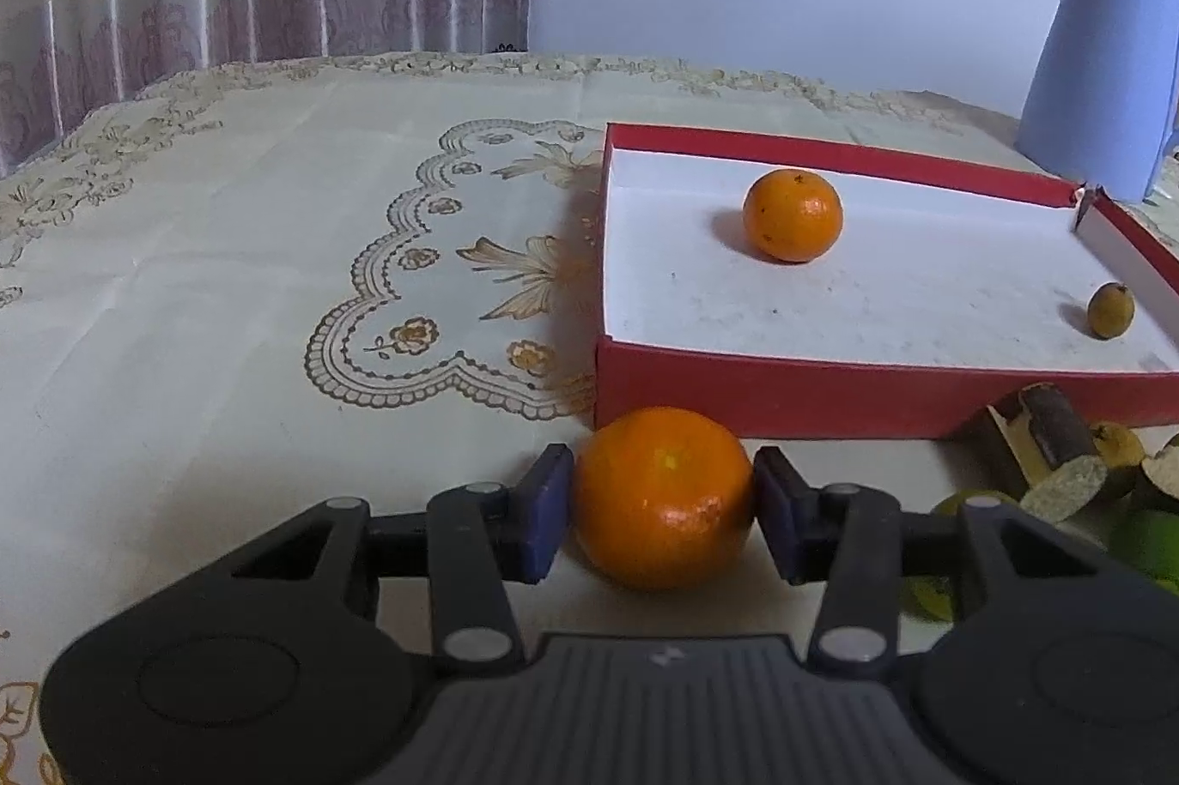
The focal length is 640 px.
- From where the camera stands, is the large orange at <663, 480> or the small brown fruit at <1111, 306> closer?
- the large orange
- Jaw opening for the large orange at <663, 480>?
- approx. 3.8 cm
